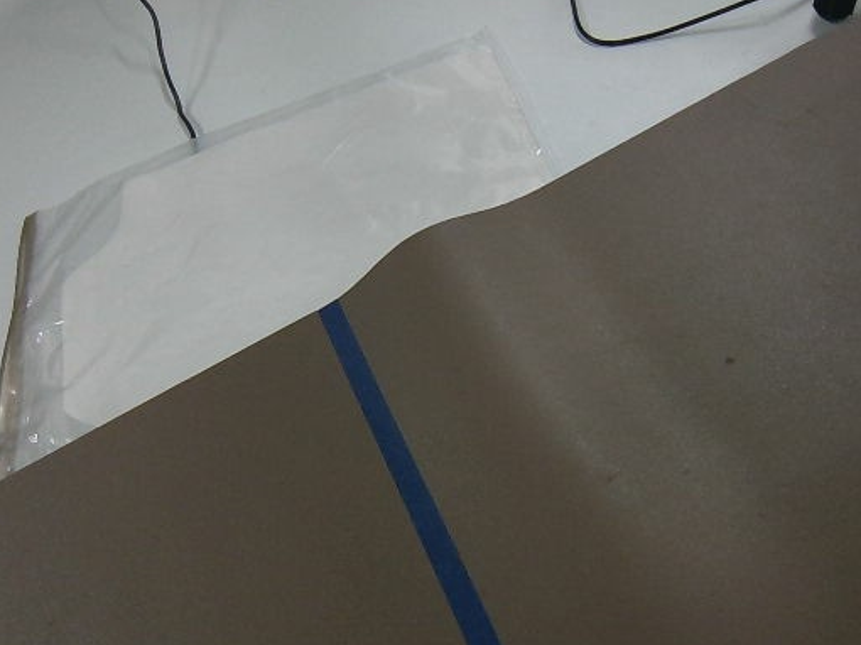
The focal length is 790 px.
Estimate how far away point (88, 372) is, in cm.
48.4
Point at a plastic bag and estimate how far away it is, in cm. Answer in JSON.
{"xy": [198, 250], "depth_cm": 51.8}
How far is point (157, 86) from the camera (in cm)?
62.5
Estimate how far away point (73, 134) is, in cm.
61.8
